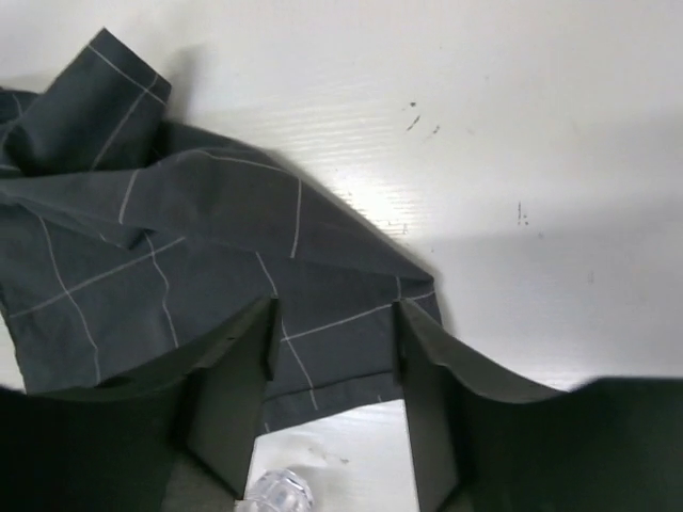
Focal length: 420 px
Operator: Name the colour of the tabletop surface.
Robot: The tabletop is white.
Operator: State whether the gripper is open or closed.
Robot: The gripper is open.
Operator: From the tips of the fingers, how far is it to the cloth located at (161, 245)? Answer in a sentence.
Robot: Right now, the cloth located at (161, 245) is 219 mm from the gripper tips.
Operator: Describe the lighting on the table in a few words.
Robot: Bright, with a glare spot and soft shadows.
